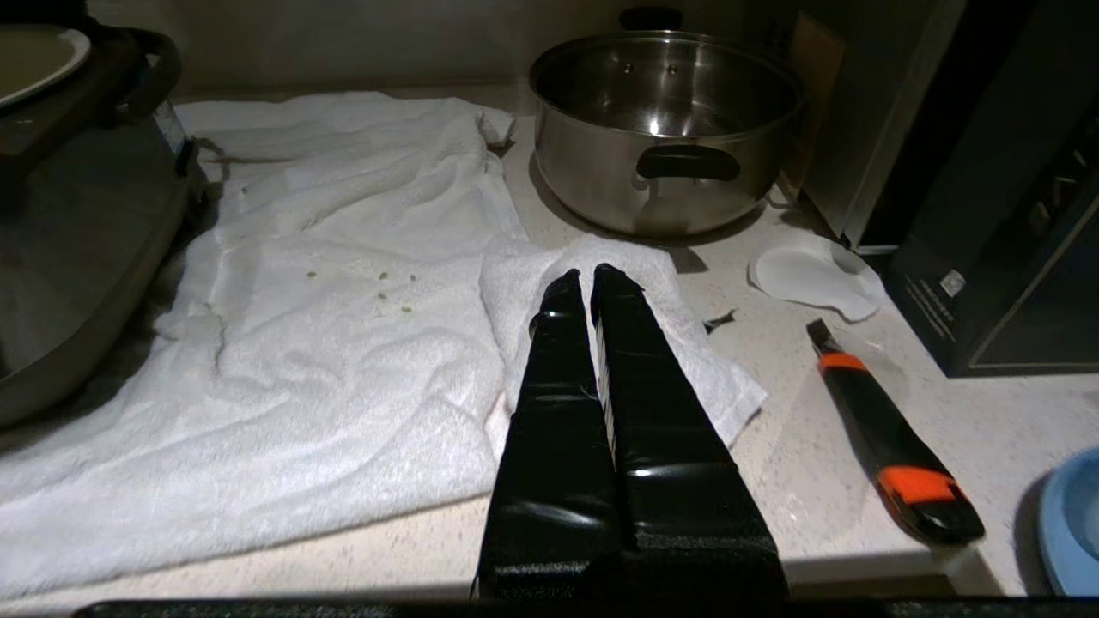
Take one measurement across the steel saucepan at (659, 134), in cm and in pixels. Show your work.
True span ~ 21.8 cm
Endpoints: (536, 134), (787, 134)
Span in the image = 787 - 536 = 251 px
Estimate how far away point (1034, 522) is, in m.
0.34
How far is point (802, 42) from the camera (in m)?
0.53
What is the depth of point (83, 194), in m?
0.36
